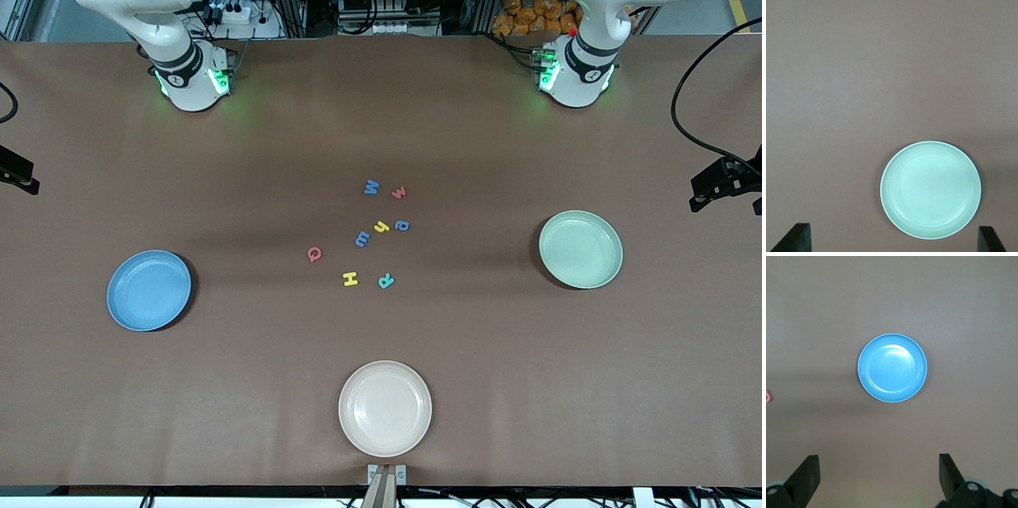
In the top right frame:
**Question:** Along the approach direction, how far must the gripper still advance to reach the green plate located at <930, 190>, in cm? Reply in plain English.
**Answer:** Looking down the gripper's axis, the fingertips are behind the green plate located at <930, 190> by 41.3 cm.

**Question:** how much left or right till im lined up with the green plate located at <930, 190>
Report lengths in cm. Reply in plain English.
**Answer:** The TCP must translate sideways to align with the green plate located at <930, 190>, by 4.6 cm right.

